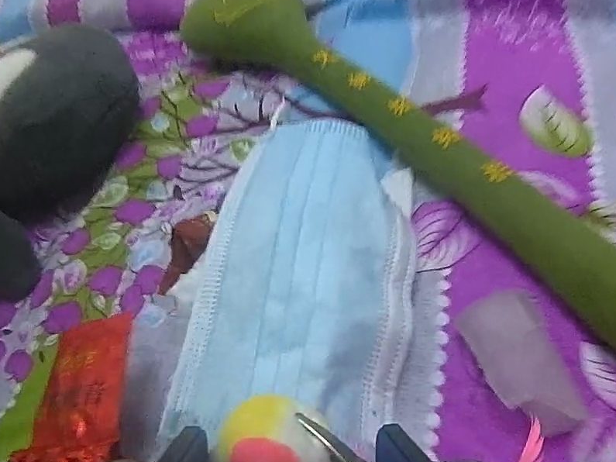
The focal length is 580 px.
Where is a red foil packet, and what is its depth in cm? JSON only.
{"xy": [78, 415], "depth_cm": 21.9}
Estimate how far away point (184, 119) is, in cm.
38.6
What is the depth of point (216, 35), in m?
0.405
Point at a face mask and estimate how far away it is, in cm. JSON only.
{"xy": [302, 307], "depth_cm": 23.7}
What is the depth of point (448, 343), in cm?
24.4
